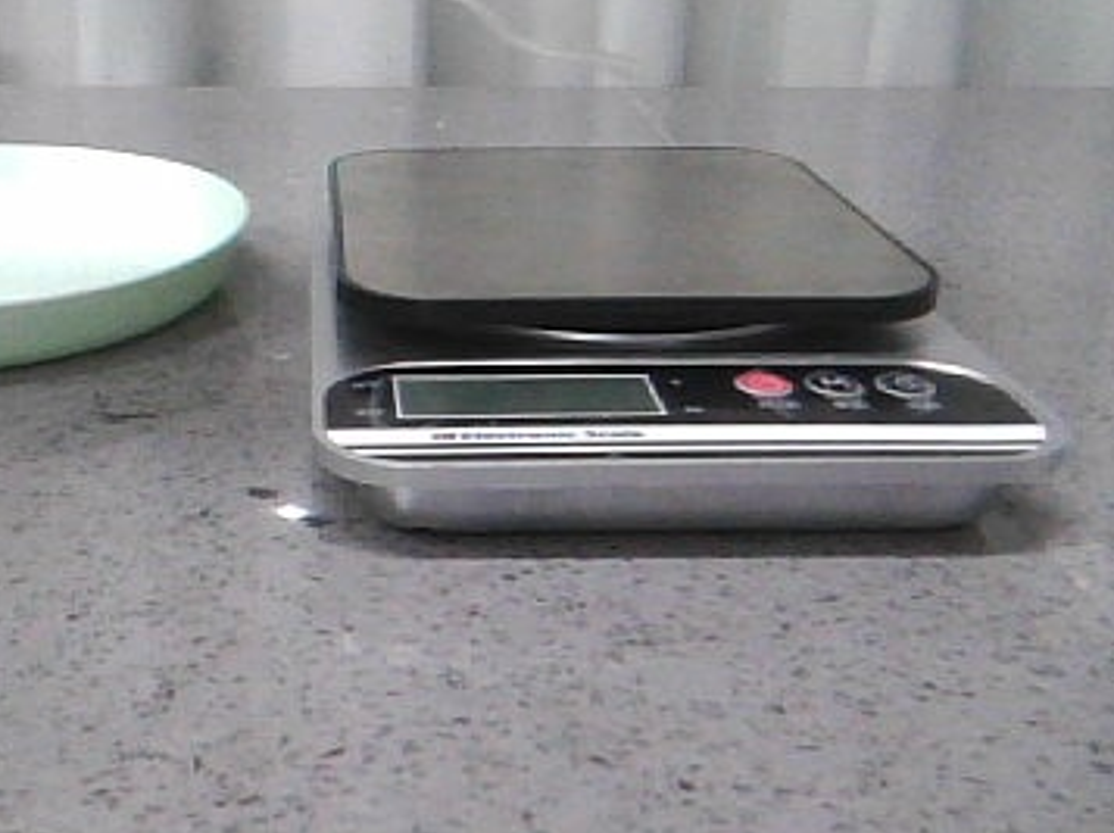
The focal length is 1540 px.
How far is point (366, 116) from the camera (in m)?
0.768
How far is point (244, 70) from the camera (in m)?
0.835
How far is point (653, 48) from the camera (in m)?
0.756
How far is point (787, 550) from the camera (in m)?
0.300
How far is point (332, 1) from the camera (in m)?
0.757
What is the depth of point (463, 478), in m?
0.286
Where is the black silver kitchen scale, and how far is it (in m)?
(585, 375), 0.326 m
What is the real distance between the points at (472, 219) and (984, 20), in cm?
28.7
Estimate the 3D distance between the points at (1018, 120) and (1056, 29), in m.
0.049
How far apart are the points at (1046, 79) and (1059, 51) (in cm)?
1.5
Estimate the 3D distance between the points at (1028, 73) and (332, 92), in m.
0.375
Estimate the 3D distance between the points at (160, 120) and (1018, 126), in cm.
46.2
